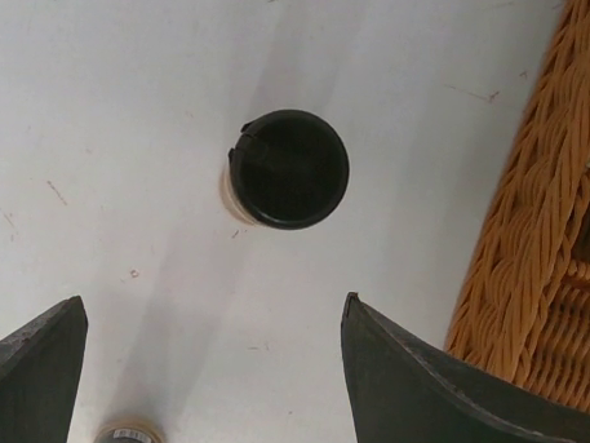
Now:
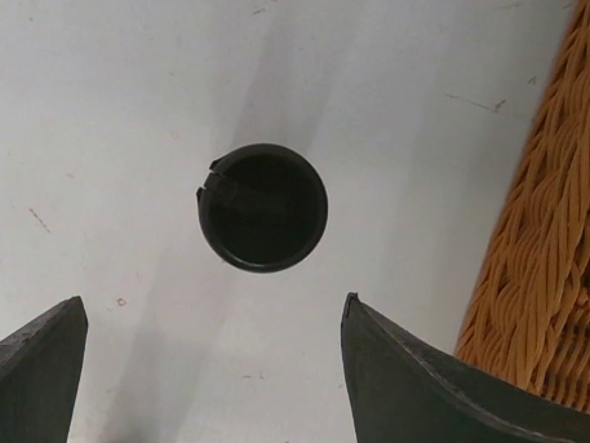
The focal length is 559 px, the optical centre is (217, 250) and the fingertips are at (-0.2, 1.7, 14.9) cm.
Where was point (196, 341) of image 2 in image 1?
[206, 312]
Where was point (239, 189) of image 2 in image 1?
[270, 149]
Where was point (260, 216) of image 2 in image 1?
[288, 174]
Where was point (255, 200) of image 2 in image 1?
[285, 160]
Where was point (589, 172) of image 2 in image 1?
[579, 153]
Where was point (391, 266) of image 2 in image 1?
[392, 245]
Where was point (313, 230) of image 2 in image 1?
[336, 189]
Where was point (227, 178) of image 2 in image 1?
[259, 140]
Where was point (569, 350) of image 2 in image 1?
[556, 326]
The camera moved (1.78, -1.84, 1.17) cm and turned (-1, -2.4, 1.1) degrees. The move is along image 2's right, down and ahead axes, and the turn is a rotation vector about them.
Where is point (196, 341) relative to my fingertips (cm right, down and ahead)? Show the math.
Match in image 1: (206, 312)
Lens distortion: small
Corrected for the turn = (206, 312) rotated by (1, 2.4, -1.1) degrees = (231, 302)
Parallax in y = 302 - 341 = -39 px
Pixels from centre = 302 - 250 = 52 px
Depth = (focal length * move down - pixels from centre * move ahead) / parallax = (559 * (-1.84) - 52 * 1.17) / (-39) = (-1028.56 - 60.84) / (-39) = -1089.4 / (-39) = 27.9 cm
Right of the camera = (x - centre x) * depth / focal length = (196 - 217) * 27.9 / 559 = -1.0 cm
Down from the camera = (y - centre y) * depth / focal length = (341 - 250) * 27.9 / 559 = 4.5 cm
Offset = (right, down, depth) - fingertips = (-1.0, 4.5, 27.9) - (-0.2, 1.7, 14.9) = (-0.8, 2.8, 13.0) cm
Between the fingers? no
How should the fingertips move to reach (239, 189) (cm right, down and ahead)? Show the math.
Match in image 1: (270, 149)
Lens distortion: small
Corrected for the turn = (270, 149) rotated by (1, 2.4, -1.1) degrees = (292, 137)
Parallax in x = 292 - 239 = 53 px
Pixels from centre = 292 - 217 = 75 px
Depth = (focal length * move right - pixels from centre * move ahead) / parallax = (559 * 1.78 - 75 * 1.17) / 53 = (995.02 - 87.75) / 53 = 907.27 / 53 = 17.1 cm
Right of the camera = (x - centre x) * depth / focal length = (239 - 217) * 17.1 / 559 = 0.7 cm
Down from the camera = (y - centre y) * depth / focal length = (189 - 250) * 17.1 / 559 = -1.9 cm
Offset = (right, down, depth) - fingertips = (0.7, -1.9, 17.1) - (-0.2, 1.7, 14.9) = (0.9, -3.6, 2.2) cm
Between the fingers? no
